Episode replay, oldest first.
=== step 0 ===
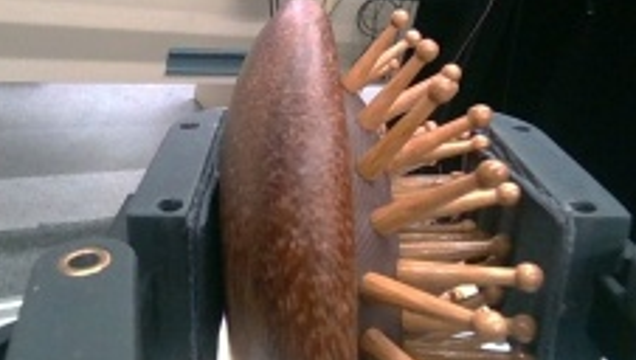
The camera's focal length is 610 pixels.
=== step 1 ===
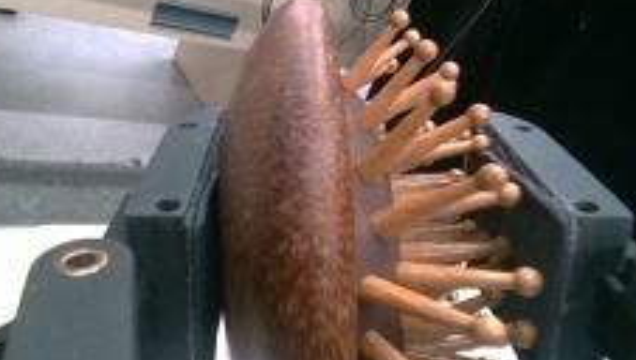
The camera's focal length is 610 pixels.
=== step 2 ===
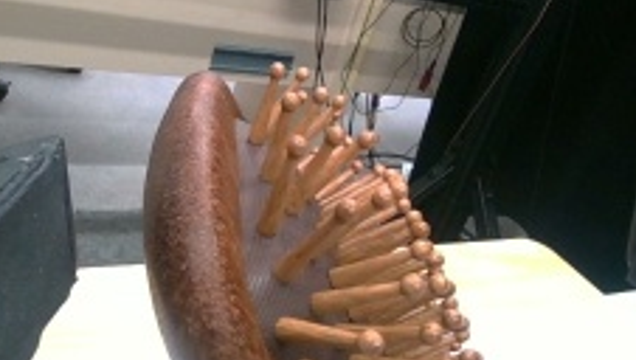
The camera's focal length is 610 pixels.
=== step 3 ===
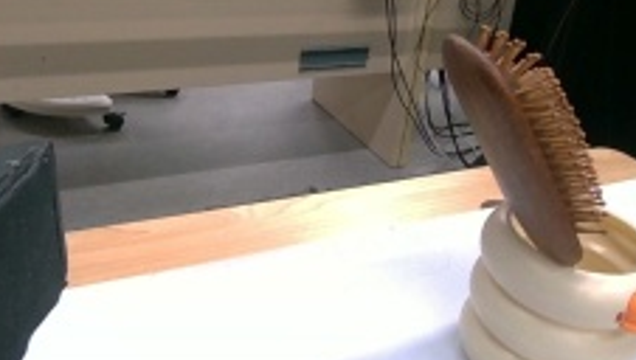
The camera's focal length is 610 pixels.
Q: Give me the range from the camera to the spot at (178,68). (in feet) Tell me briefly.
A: Around 4.8 ft.
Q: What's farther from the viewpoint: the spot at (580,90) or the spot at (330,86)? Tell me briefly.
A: The spot at (330,86), by depth.
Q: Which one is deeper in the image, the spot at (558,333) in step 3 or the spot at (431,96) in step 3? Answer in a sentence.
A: The spot at (431,96) in step 3 is further.
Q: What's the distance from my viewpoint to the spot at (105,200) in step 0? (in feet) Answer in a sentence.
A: The depth is 4.8 ft.
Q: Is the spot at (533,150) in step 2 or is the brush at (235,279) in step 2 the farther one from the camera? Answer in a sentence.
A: The spot at (533,150) in step 2, it's more distant.
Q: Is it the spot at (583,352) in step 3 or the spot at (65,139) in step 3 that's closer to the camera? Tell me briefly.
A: Should be the spot at (583,352) in step 3.
